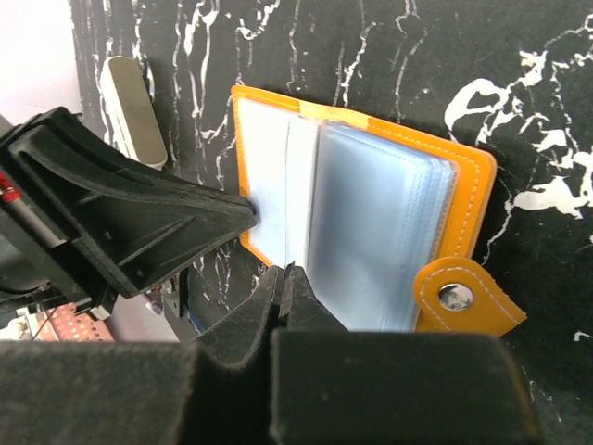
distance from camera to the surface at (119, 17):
379 mm.
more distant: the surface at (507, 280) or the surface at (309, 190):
The surface at (309, 190).
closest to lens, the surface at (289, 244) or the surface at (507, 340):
The surface at (507, 340).
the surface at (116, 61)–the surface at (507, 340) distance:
364 mm.
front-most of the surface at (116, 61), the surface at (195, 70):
The surface at (195, 70).
